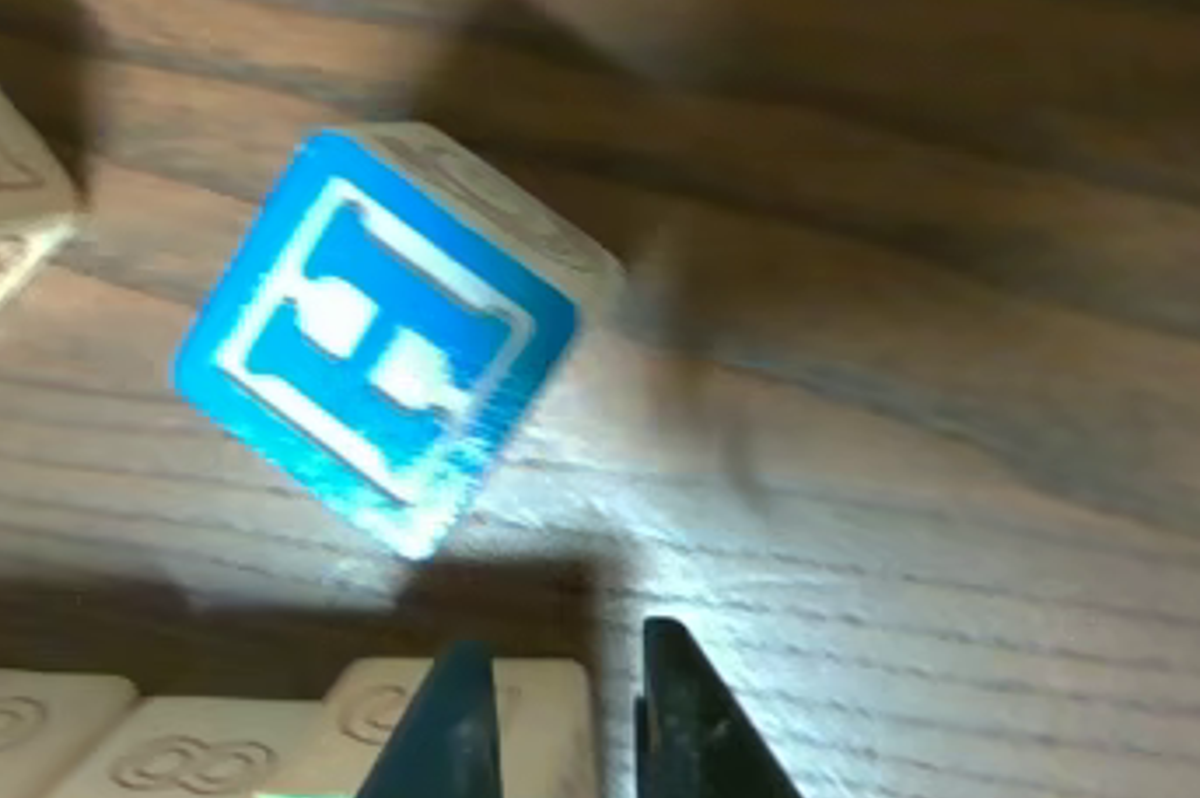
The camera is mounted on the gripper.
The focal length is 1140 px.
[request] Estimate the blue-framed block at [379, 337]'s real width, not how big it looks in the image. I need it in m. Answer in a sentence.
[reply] In reality, the blue-framed block at [379, 337] is 0.030 meters wide.
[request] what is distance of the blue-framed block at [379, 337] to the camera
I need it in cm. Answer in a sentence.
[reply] From where the picture was taken, the blue-framed block at [379, 337] is about 10.3 centimeters away.
